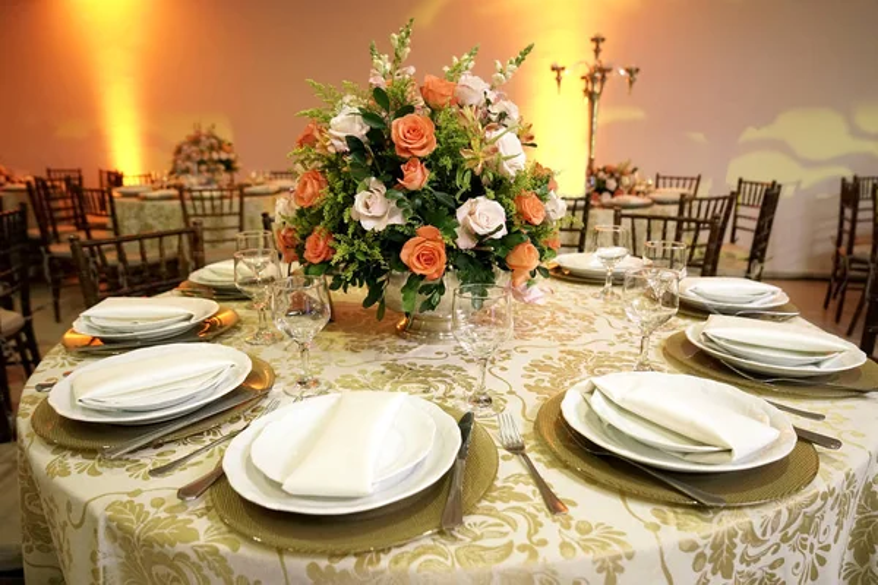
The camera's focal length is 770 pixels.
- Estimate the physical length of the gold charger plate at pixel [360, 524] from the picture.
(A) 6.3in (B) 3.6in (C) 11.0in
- C
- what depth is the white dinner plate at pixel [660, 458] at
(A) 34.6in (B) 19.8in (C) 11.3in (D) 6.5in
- A
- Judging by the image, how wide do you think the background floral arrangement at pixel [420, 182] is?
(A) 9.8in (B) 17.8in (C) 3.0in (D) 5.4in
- B
